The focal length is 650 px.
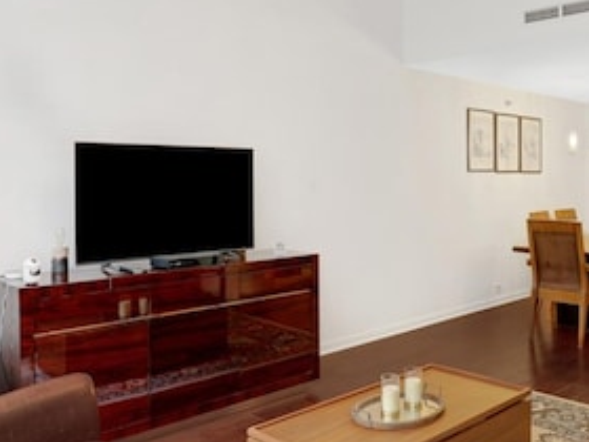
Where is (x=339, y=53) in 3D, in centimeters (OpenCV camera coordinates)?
(37, -133, 503)

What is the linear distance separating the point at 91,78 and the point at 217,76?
851 mm

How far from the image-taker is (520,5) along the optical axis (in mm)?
4633

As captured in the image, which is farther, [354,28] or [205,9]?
[354,28]

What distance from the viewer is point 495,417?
2620mm

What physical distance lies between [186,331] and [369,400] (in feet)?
4.27

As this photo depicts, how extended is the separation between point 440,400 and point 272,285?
1.59 meters

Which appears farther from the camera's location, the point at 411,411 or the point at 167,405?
the point at 167,405

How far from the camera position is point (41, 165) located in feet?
12.0

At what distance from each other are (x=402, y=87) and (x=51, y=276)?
3.35m

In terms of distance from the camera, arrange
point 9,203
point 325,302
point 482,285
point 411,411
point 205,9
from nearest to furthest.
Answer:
point 411,411
point 9,203
point 205,9
point 325,302
point 482,285

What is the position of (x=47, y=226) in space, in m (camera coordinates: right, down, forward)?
(-1.33, 0.02, 3.71)

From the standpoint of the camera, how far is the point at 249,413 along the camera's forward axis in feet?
12.5

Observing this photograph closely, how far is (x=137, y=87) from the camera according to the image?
3.97 m

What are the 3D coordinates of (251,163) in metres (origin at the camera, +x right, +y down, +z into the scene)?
(-0.26, -0.38, 4.20)

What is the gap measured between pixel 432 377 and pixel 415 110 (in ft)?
10.3

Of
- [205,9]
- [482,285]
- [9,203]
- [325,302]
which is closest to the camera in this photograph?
[9,203]

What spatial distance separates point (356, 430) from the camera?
2.51 meters

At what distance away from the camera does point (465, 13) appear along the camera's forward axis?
197 inches

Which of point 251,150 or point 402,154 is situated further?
point 402,154

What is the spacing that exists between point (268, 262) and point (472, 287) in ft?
10.0

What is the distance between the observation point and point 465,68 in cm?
566

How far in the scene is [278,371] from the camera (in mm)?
4097
